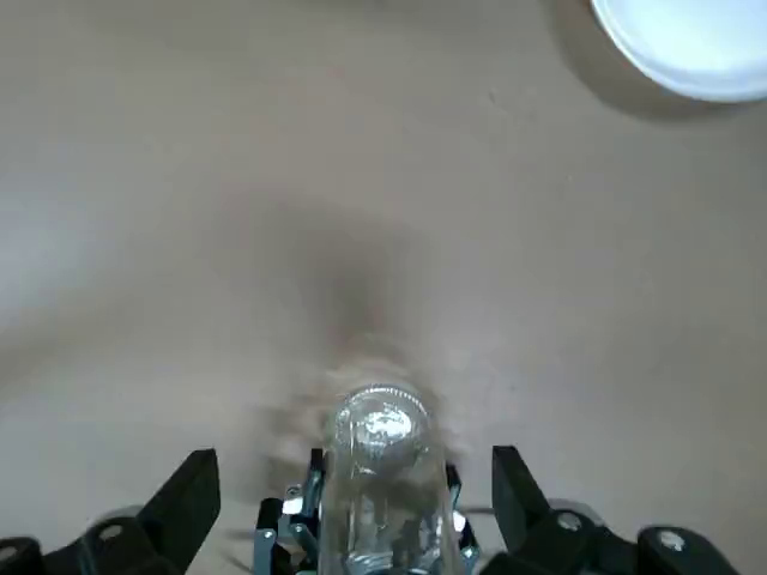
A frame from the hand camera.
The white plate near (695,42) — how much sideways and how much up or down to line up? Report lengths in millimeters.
186 mm right, 183 mm up
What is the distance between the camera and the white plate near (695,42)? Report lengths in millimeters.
264 mm
